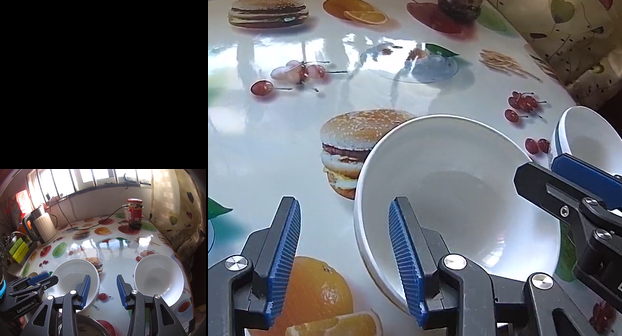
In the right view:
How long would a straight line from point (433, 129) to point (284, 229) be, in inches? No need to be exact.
4 inches

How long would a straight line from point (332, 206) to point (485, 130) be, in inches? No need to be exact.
4 inches

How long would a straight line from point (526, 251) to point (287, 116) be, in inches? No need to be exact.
7 inches

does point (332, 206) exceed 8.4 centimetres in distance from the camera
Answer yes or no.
yes

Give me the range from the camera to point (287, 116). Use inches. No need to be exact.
8 inches

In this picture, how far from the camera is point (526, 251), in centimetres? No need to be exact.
15 centimetres

